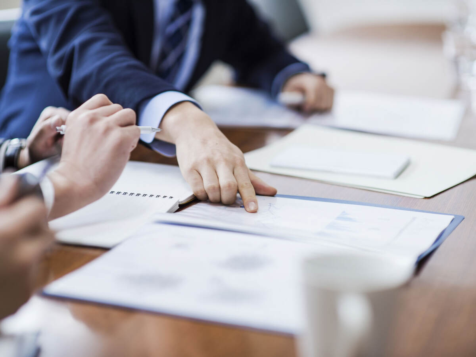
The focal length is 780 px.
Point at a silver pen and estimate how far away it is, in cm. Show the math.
Pixel: (142, 129)
Endpoints: (56, 129), (161, 130)
Size in the image = √((161 - 56)² + (130 - 129)²) = 105 px
Actual size ≈ 13.7 cm
Depth = focal length · actual size / size in the image = 780 · 13.7 / 105 = 101.8 cm
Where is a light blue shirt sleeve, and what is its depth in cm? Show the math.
Pixel: (156, 116)
Endpoints: (152, 147), (168, 90)
Size in the image = √((168 - 152)² + (147 - 90)²) = 59 px
Actual size ≈ 8.6 cm
Depth = focal length · actual size / size in the image = 780 · 8.6 / 59 = 113.7 cm
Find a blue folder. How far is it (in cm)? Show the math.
Pixel: (424, 253)
Endpoints: (277, 194), (453, 230)
Size in the image = √((453 - 277)² + (230 - 194)²) = 180 px
Actual size ≈ 20.6 cm
Depth = focal length · actual size / size in the image = 780 · 20.6 / 180 = 89.3 cm
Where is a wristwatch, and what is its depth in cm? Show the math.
Pixel: (13, 152)
Endpoints: (7, 168), (19, 139)
Size in the image = √((19 - 7)² + (168 - 139)²) = 31 px
Actual size ≈ 4.5 cm
Depth = focal length · actual size / size in the image = 780 · 4.5 / 31 = 113.2 cm
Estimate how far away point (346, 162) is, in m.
1.141
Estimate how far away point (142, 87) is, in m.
1.144
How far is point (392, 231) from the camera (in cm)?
89.6
